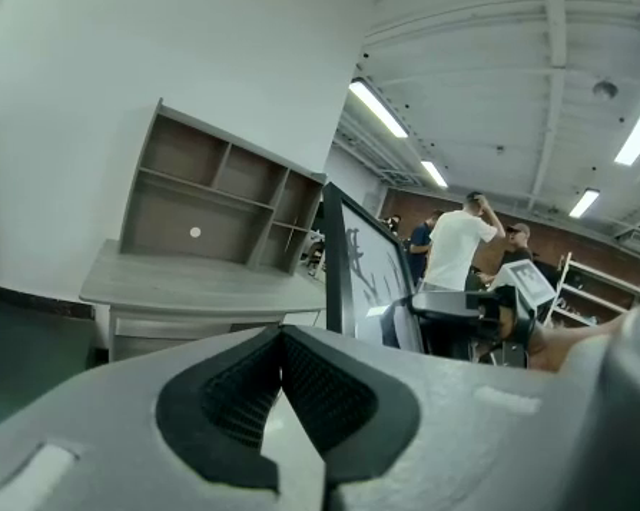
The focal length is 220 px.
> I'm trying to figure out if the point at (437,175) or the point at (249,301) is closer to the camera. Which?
the point at (249,301)
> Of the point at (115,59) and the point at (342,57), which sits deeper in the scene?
the point at (342,57)
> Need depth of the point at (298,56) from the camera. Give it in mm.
894 mm
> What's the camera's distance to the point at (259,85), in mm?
832 mm
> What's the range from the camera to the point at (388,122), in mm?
2416 mm
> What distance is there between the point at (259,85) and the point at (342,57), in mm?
706 mm
